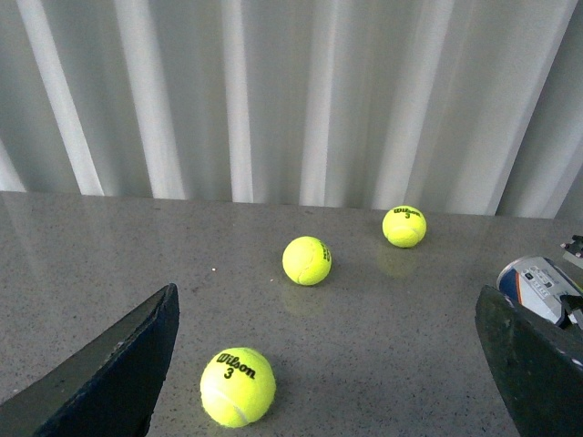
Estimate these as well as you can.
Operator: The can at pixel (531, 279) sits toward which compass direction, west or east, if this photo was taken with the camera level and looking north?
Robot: east
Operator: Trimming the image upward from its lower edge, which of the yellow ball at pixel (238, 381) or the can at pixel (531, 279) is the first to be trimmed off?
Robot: the yellow ball
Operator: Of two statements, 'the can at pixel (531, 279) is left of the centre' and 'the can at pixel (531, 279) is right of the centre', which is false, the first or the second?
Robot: the first
